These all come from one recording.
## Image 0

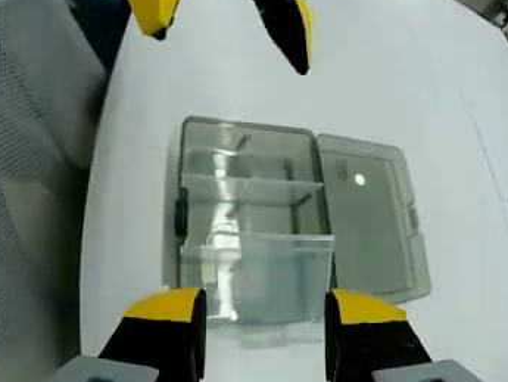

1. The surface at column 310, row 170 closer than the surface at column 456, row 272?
Yes.
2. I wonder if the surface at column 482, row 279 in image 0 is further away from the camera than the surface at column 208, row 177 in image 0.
Yes.
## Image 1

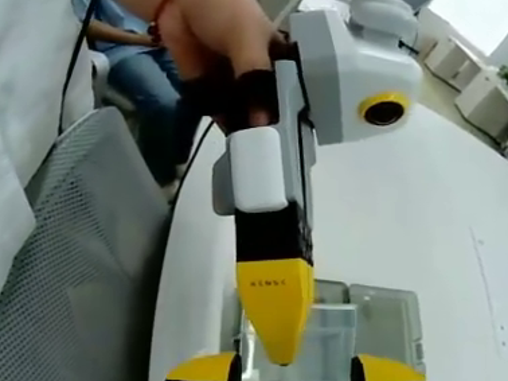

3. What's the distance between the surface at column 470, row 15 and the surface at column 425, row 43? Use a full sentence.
The straight-line distance between the surface at column 470, row 15 and the surface at column 425, row 43 is 1108 mm.
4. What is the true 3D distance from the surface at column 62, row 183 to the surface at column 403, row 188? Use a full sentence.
The estimated distance from the surface at column 403, row 188 to the surface at column 62, row 183 is 510 mm.
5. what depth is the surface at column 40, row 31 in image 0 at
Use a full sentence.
The surface at column 40, row 31 in image 0 appears at a camera distance of 182 mm.
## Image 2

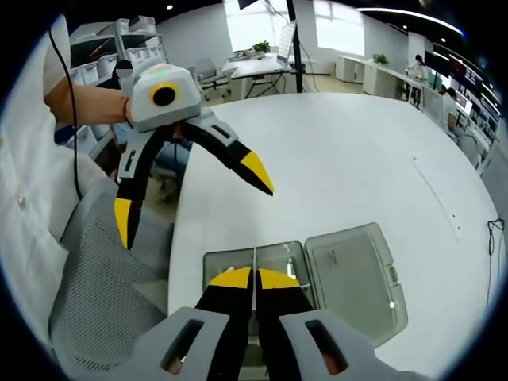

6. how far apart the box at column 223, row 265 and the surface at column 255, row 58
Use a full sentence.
Going straight from the box at column 223, row 265 to the surface at column 255, row 58 covers 2905 mm.
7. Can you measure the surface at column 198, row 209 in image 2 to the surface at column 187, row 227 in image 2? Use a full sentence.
The estimated distance from the surface at column 187, row 227 in image 2 to the surface at column 198, row 209 in image 2 is 38 mm.
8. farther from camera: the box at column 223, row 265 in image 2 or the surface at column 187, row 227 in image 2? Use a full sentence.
For the box at column 223, row 265 in image 2 versus the surface at column 187, row 227 in image 2, the deeper object is the surface at column 187, row 227 in image 2.
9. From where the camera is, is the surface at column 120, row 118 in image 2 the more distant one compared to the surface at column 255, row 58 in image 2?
No.
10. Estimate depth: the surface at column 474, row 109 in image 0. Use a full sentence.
The surface at column 474, row 109 in image 0 has a depth from the camera of 463 mm.
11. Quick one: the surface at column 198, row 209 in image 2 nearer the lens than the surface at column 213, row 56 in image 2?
Yes.
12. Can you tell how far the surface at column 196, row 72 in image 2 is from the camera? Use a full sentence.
The surface at column 196, row 72 in image 2 sits 2620 mm from the camera.
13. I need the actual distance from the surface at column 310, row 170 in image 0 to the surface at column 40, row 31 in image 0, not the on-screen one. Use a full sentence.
The direct distance between the surface at column 310, row 170 in image 0 and the surface at column 40, row 31 in image 0 works out to 261 mm.
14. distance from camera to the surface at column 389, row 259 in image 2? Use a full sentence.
The distance between the lens and the surface at column 389, row 259 in image 2 is 152 mm.
